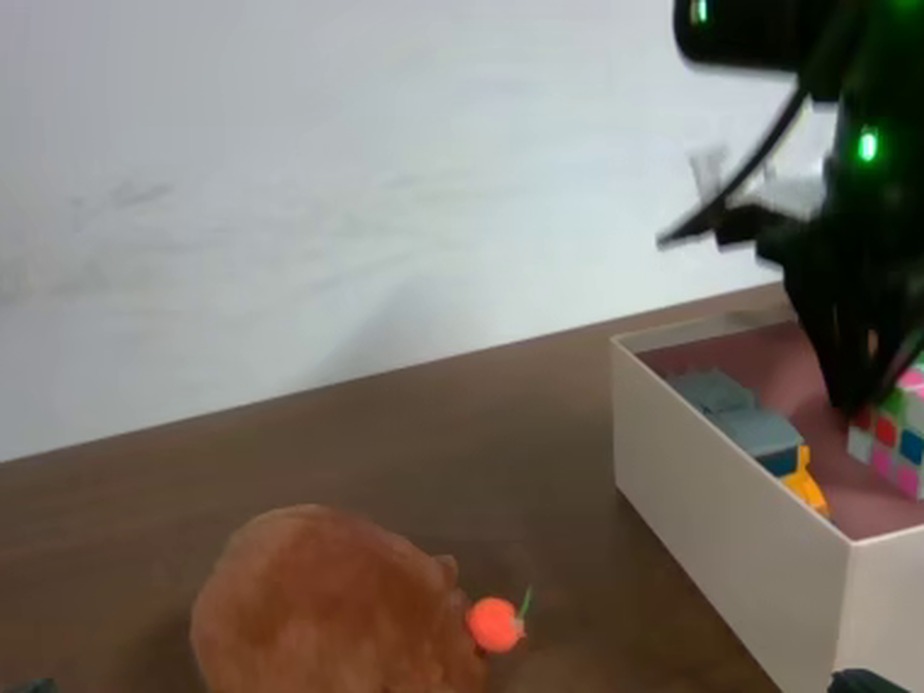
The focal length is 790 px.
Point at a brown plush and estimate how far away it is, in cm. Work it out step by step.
Pixel: (331, 609)
Endpoints: (196, 651), (466, 601)
Size in the image = √((466 − 196)² + (651 − 601)²) = 275 px
Actual size ≈ 10.3 cm
Distance from the camera = focal length × actual size / size in the image = 790 × 10.3 / 275 = 29.6 cm
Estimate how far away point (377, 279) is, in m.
0.602
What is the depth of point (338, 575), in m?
0.286
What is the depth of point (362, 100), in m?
0.545
